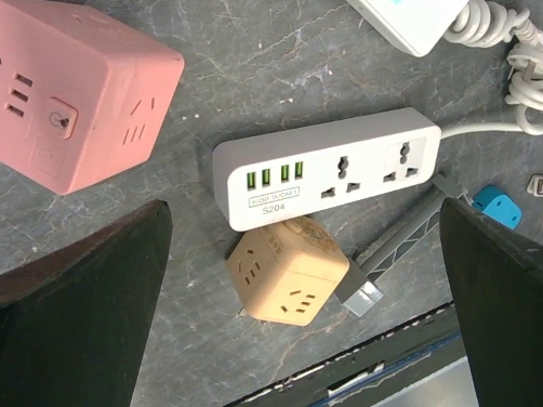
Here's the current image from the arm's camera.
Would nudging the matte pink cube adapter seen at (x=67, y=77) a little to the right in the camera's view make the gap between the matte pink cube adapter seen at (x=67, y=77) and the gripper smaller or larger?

smaller

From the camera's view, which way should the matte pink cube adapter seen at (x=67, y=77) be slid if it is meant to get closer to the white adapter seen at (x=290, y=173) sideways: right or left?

right

